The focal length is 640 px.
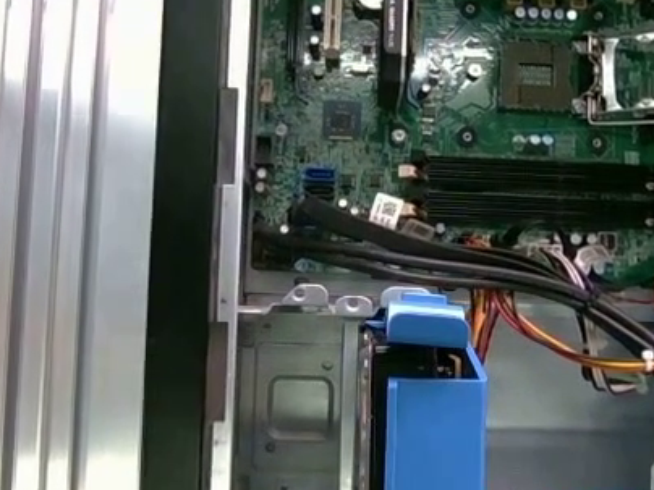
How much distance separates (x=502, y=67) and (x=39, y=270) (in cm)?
29.1

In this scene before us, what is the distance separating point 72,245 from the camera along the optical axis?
38.2cm

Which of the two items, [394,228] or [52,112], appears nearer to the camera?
[394,228]

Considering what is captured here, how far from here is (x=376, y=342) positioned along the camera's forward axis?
0.435 feet

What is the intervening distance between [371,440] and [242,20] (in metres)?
0.150

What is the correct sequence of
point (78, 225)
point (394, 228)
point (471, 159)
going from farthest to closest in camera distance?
point (78, 225)
point (471, 159)
point (394, 228)

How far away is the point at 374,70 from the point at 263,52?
63 mm

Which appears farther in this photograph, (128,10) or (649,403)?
(128,10)

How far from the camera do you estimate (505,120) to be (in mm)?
360

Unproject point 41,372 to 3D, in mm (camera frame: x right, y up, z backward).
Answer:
(-164, -74, -377)

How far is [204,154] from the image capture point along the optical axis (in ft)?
0.677

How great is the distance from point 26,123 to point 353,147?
0.634 feet

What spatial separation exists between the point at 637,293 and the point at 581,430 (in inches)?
3.40

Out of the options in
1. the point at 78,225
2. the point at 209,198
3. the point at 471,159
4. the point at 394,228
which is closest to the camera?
the point at 209,198

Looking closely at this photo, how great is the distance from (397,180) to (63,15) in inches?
8.72

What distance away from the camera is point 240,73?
21.5 centimetres

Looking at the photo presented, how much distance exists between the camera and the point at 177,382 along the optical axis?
0.199 metres

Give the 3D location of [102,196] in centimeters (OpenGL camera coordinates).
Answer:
(-12.9, 2.8, -38.4)

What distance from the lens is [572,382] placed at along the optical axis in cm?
36.0

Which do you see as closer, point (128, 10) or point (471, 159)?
point (471, 159)

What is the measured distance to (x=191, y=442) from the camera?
0.197m

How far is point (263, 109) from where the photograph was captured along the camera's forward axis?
14.38 inches

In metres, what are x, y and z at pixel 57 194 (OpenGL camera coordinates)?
(-0.156, 0.029, -0.386)
